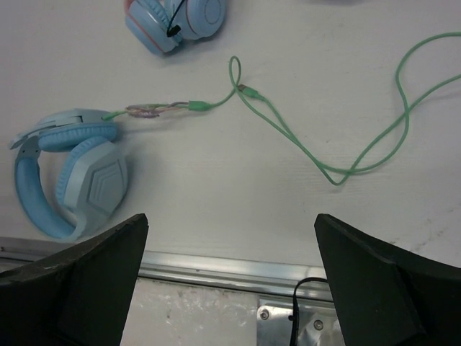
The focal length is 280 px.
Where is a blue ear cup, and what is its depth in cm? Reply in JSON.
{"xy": [146, 19], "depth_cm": 37.1}
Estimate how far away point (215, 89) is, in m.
0.40
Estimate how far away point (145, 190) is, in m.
0.42
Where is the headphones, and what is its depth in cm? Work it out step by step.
Position in the image: (91, 185)
Edges: (56, 113), (83, 235)
Span in the image = √((83 − 56)² + (235 − 113)²) = 125 px
Physical span ≈ 17.3 cm
Distance from the camera = focal length × physical span ÷ span in the image = 280 × 17.3 ÷ 125 = 38.8 cm
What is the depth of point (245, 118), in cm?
38.1
